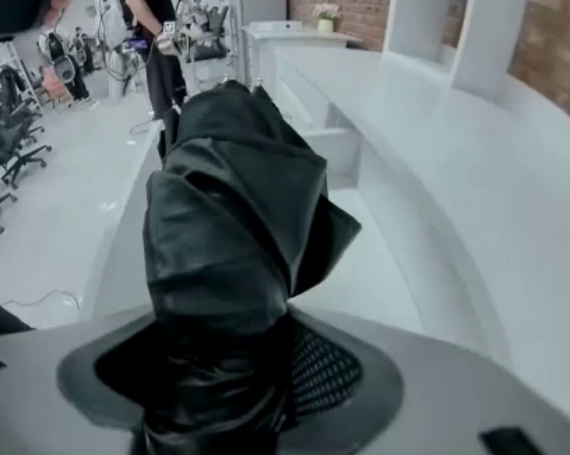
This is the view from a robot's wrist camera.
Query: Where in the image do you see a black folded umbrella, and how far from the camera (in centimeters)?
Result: (235, 208), 9 centimeters
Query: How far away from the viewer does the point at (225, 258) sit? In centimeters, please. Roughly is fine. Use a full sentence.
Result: Along the camera's viewing axis, the point at (225, 258) is 8 centimeters out.
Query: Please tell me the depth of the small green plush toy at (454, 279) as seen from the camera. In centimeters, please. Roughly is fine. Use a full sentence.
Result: I can't see the small green plush toy here.
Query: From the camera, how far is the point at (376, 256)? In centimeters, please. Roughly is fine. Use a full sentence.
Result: Seen from the camera, the point at (376, 256) lies at a depth of 29 centimeters.
